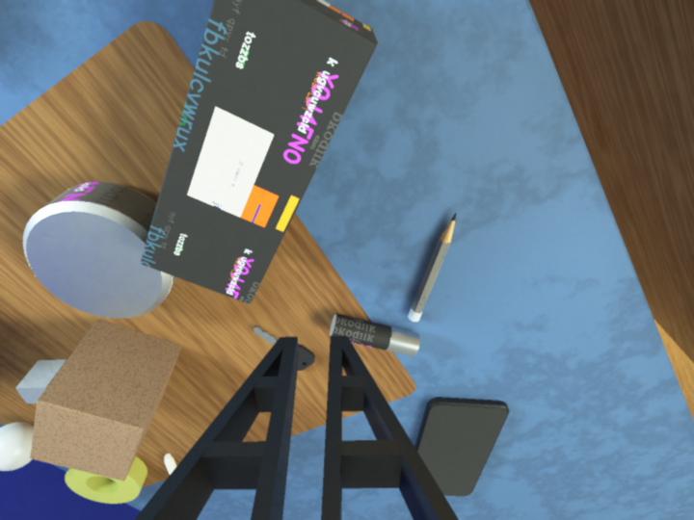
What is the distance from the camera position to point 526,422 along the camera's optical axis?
386 mm

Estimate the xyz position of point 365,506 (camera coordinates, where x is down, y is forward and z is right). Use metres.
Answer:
(0.274, 0.471, 0.021)

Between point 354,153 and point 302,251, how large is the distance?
0.251 ft

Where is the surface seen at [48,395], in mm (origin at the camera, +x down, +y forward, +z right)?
(84, 262, -185)

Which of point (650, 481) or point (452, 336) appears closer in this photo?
point (452, 336)

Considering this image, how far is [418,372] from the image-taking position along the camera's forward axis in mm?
350

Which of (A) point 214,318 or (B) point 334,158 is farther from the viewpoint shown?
(A) point 214,318

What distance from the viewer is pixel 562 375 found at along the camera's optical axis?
351 mm

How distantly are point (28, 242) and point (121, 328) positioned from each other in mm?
102

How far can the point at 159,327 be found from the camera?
1.065 feet

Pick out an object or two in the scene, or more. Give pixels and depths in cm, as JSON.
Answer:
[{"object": "can", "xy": [96, 250], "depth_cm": 24.4}, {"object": "block", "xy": [39, 379], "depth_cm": 32.8}, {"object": "phone", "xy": [459, 440], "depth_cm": 38.8}, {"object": "key", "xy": [304, 351], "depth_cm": 33.2}, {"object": "box", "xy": [253, 137], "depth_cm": 18.3}, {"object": "pencil", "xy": [432, 272], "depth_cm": 28.4}]

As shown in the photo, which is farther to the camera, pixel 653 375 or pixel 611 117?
pixel 611 117

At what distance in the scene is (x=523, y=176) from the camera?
25.5cm

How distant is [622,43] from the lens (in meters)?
0.480

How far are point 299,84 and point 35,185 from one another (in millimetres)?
195

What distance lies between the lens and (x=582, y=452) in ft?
1.348

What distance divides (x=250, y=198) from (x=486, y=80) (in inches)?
5.49

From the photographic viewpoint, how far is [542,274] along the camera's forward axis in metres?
0.295
